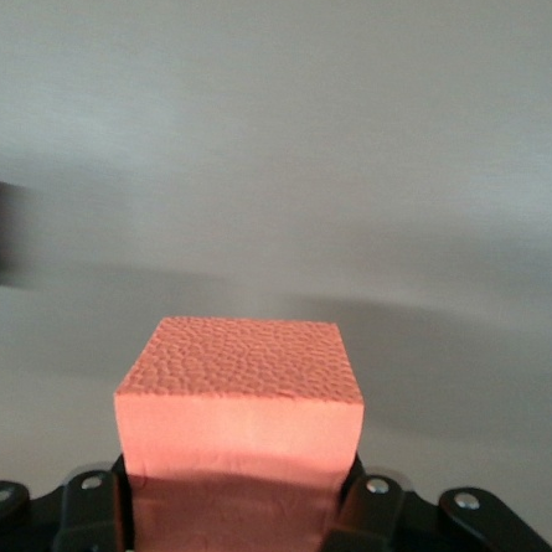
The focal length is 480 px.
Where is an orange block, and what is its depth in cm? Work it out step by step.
Location: (240, 411)
Endpoints: (122, 443), (357, 443)
Apparent size = 357 − 122 = 235 px
True size ≈ 5.8 cm
Distance from the camera = focal length × true size ÷ apparent size = 480 × 5.8 ÷ 235 = 11.8 cm
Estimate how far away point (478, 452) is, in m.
0.28
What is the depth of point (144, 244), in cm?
27.5
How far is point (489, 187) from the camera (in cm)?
25.4
